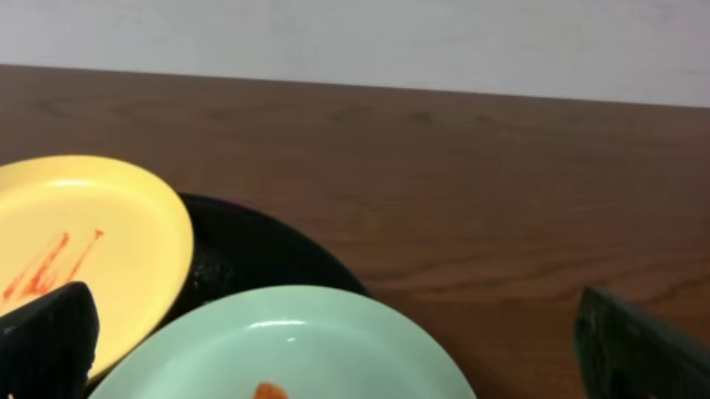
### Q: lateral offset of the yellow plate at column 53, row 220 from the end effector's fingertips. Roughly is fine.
Left 0.19 metres

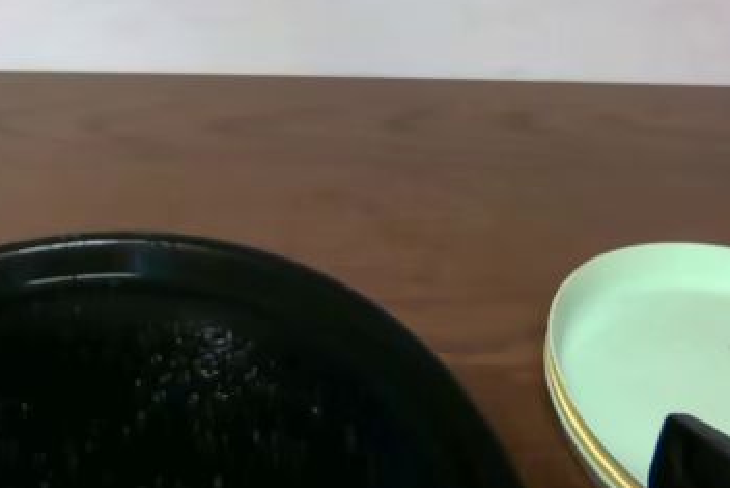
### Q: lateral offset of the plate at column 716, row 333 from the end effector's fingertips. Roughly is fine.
Right 0.19 metres

